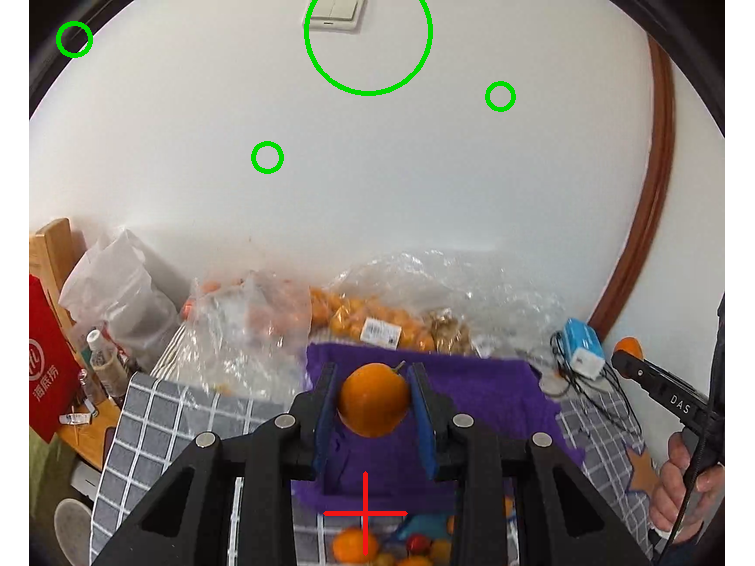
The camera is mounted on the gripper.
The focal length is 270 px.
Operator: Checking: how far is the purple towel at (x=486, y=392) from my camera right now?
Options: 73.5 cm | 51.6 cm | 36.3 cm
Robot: 36.3 cm
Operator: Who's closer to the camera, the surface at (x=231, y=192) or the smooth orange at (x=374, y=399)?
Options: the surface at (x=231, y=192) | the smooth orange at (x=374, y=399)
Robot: the smooth orange at (x=374, y=399)
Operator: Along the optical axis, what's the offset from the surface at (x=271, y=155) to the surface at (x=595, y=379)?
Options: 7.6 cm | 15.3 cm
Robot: 7.6 cm
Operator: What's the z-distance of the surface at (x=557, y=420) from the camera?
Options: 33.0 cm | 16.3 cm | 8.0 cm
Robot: 33.0 cm
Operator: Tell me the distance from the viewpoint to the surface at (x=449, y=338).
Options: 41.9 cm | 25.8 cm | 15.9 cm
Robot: 41.9 cm
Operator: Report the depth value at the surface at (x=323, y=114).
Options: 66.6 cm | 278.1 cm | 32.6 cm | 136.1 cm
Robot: 32.6 cm
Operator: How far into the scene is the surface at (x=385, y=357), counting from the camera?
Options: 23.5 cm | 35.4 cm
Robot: 35.4 cm
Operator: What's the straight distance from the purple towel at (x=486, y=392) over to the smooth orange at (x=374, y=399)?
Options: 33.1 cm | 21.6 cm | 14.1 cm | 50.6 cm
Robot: 33.1 cm
